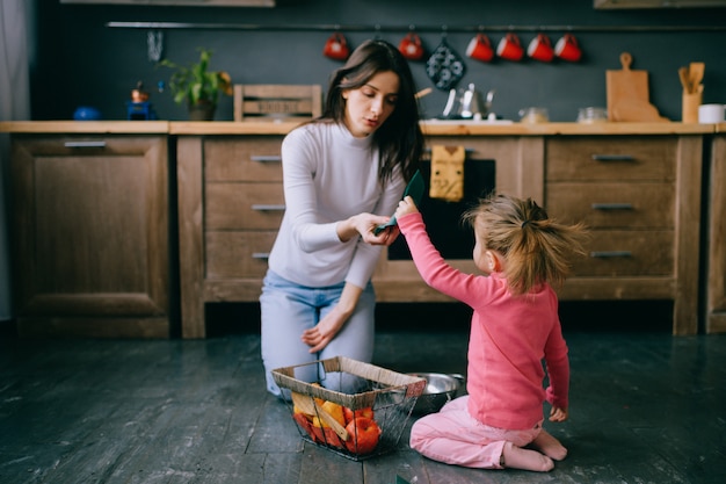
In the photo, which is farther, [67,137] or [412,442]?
[67,137]

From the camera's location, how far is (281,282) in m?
1.93

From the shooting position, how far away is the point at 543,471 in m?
1.32

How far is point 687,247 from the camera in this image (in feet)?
8.40

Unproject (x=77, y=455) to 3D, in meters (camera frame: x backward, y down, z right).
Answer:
(-1.41, 0.45, -0.61)

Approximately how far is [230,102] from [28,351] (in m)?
1.37

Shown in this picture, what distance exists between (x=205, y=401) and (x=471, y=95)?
5.88 ft

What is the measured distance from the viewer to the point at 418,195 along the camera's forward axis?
1376 mm

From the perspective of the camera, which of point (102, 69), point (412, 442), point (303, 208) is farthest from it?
point (102, 69)

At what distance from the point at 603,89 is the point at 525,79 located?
0.37 meters

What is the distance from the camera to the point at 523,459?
4.29 ft

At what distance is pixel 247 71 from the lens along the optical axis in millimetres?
3043

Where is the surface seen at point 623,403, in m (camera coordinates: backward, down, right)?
(-1.76, 0.43, 0.69)

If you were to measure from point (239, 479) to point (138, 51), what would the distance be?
232cm

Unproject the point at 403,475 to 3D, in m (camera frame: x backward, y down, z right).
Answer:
(-1.30, 0.46, 0.08)

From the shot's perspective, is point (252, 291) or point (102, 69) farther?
point (102, 69)

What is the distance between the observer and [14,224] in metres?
2.48

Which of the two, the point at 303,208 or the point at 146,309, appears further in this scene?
the point at 146,309

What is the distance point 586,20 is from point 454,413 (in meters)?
2.34

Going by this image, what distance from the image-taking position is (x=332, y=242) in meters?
1.62

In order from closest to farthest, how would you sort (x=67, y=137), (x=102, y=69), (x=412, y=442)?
(x=412, y=442), (x=67, y=137), (x=102, y=69)

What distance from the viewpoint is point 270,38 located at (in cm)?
304

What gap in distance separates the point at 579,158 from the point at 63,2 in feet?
7.47
